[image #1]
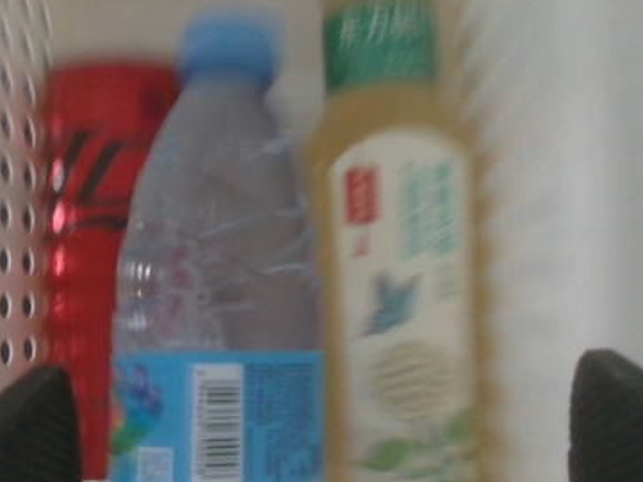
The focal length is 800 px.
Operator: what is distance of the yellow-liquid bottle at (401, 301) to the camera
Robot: around 24.5 centimeters
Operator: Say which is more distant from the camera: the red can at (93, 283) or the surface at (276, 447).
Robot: the red can at (93, 283)
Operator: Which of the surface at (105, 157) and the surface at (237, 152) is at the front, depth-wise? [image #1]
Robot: the surface at (237, 152)
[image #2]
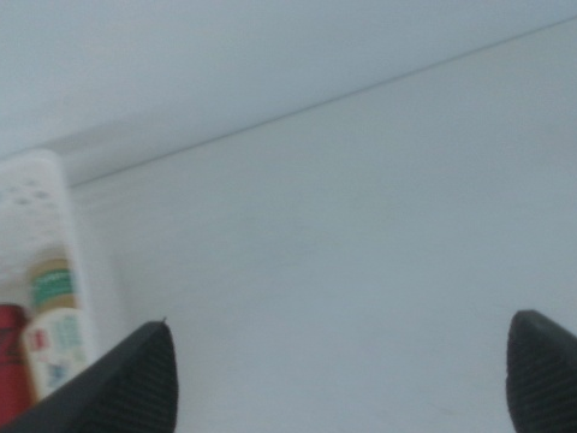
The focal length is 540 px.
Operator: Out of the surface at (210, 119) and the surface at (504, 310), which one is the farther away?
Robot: the surface at (210, 119)
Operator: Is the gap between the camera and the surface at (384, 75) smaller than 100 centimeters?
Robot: yep
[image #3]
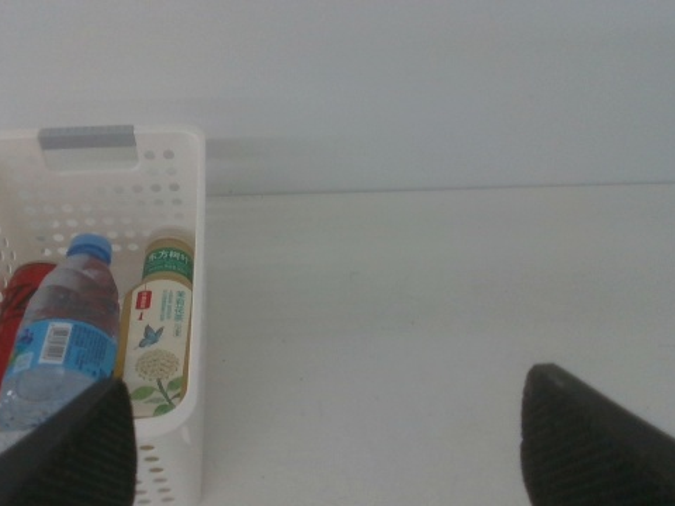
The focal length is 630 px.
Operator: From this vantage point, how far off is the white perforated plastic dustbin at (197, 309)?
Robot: around 37.2 centimeters
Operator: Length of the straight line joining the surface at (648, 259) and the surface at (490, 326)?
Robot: around 18.0 centimeters
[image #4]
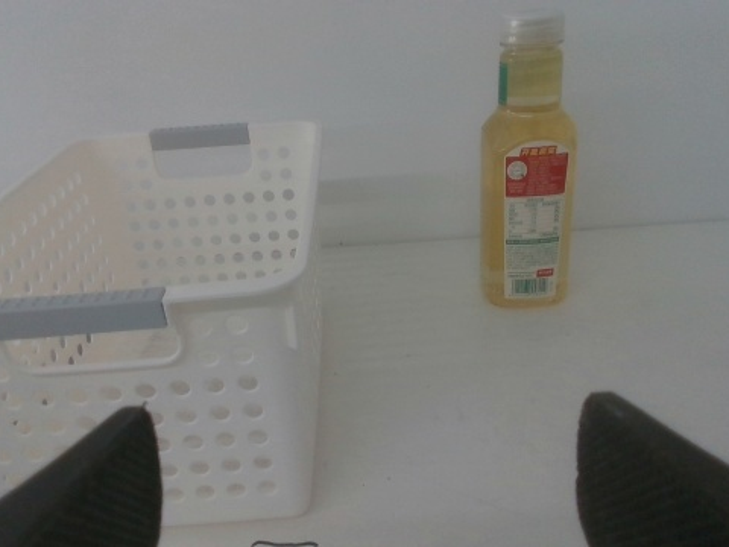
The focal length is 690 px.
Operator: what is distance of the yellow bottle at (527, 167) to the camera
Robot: around 44.7 centimeters
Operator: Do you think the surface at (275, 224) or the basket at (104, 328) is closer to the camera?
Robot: the basket at (104, 328)
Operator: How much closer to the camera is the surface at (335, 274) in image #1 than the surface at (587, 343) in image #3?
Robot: 28.8 centimeters
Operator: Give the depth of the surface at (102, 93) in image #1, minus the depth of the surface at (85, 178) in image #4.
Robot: -21.9 centimeters
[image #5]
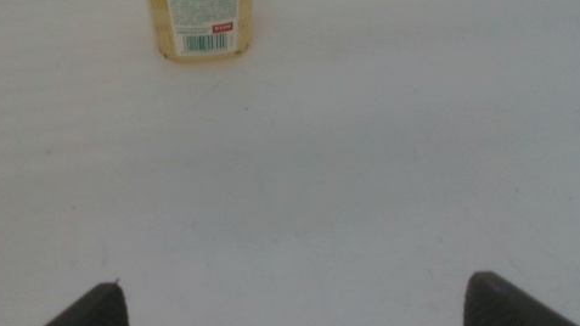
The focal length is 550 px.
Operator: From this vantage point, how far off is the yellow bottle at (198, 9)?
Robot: around 29.8 centimeters
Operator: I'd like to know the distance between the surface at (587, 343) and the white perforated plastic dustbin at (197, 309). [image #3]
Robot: around 33.6 centimeters
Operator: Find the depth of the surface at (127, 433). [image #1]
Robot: around 22.5 centimeters
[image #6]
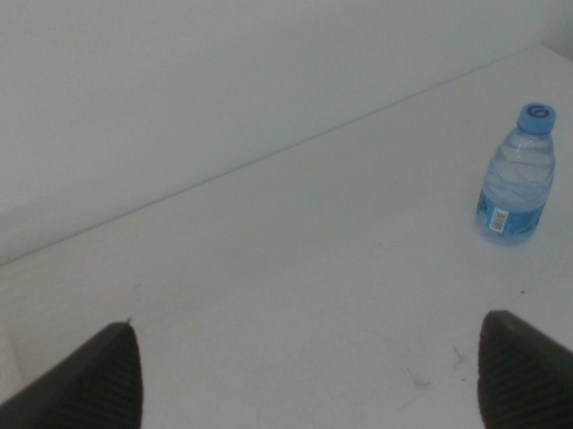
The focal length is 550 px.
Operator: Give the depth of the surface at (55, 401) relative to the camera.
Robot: around 8.3 centimeters
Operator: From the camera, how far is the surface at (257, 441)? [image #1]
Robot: around 22.1 centimeters
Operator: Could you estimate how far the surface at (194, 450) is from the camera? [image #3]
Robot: around 37.6 centimeters
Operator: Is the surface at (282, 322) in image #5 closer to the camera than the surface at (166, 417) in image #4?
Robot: yep
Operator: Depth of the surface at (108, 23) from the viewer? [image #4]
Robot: around 55.8 centimeters
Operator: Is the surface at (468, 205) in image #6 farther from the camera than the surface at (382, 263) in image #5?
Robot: yep
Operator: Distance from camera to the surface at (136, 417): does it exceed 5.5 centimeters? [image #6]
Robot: yep
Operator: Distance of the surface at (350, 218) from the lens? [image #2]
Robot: around 55.5 centimeters
